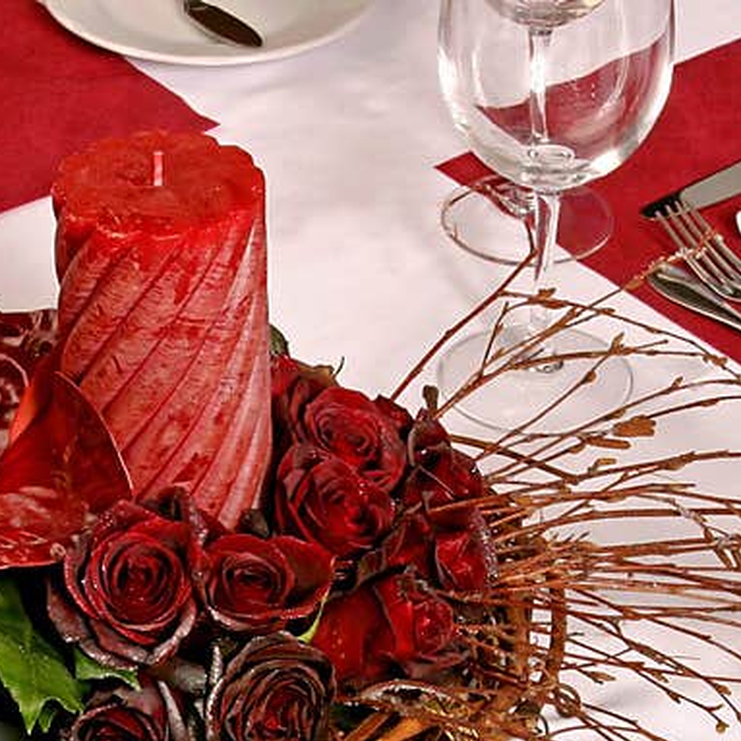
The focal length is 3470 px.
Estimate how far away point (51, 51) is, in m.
1.59
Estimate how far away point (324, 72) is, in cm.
157.9
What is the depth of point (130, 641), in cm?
114.5
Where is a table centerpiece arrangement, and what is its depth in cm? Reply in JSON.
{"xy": [202, 575], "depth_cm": 115.3}
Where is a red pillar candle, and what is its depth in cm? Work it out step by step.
Location: (169, 310)
Endpoints: (138, 136), (211, 515)
Apparent span = sqrt((211 - 138)**2 + (515 - 136)**2) = 386 px
Actual span ~ 13.1 cm
Depth = focal length * actual span / apparent span = 3470 * 13.1 / 386 = 117.8 cm
